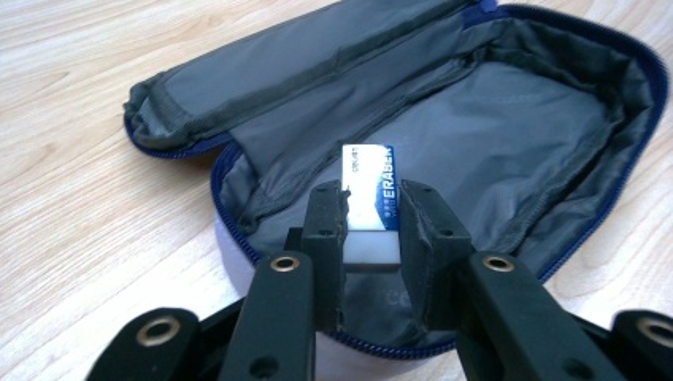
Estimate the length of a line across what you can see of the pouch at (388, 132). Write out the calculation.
Physical size ≈ 23.9 cm
Edges: (124, 116), (644, 148)
Size in the image = √((644 - 124)² + (148 - 116)²) = 521 px
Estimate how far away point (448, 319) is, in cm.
7.8
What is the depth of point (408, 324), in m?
0.13
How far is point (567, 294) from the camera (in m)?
0.15
